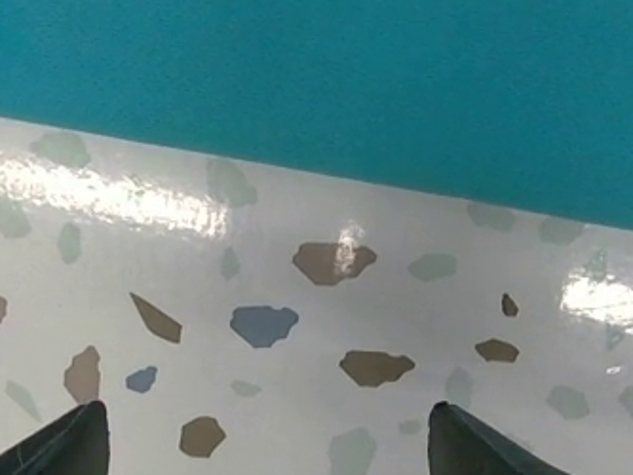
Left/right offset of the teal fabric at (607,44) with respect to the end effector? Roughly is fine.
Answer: right by 7 centimeters
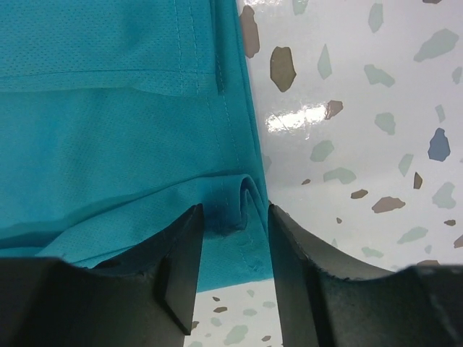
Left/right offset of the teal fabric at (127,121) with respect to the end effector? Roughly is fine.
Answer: left by 5 centimeters
